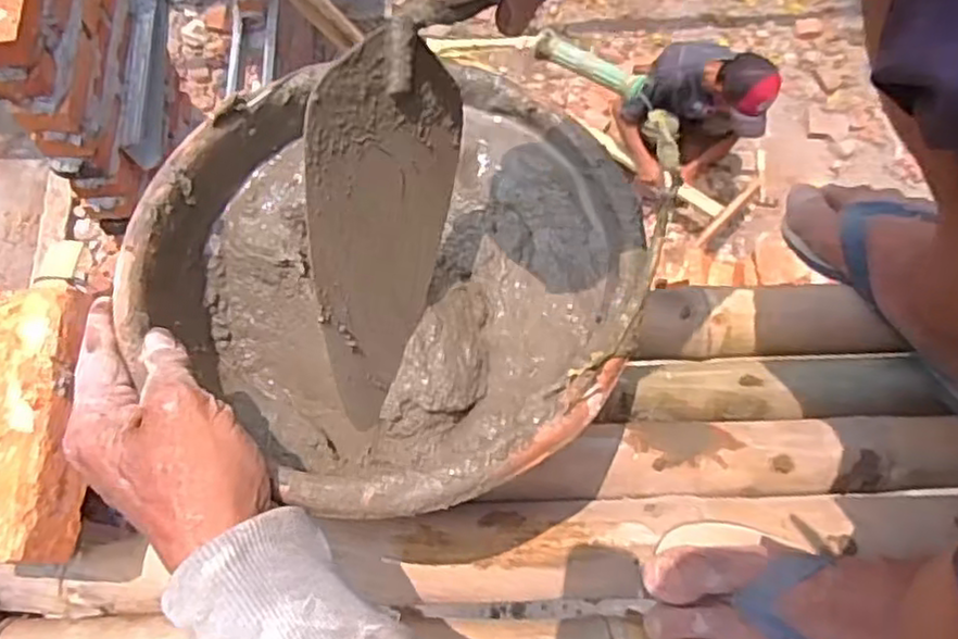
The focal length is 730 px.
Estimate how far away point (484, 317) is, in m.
0.368
